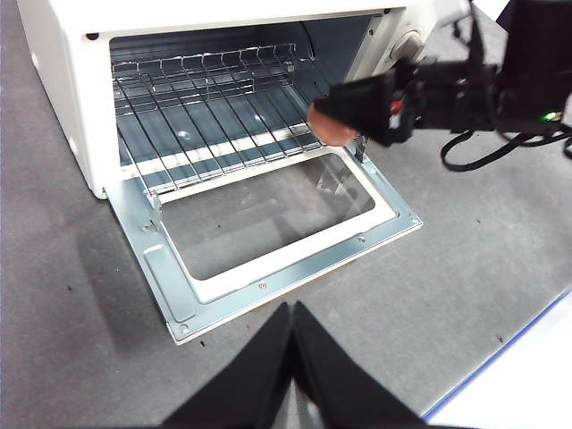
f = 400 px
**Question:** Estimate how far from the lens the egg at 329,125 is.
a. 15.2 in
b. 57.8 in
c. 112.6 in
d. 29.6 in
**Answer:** a

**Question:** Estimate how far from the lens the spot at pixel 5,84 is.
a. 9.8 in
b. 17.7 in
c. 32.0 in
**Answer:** b

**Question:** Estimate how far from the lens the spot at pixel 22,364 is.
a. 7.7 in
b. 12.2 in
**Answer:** b

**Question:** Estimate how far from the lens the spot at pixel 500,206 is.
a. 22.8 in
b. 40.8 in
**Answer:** a

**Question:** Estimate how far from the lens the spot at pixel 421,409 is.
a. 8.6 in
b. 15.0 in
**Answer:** b

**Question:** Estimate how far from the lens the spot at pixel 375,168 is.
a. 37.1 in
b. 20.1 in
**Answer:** b

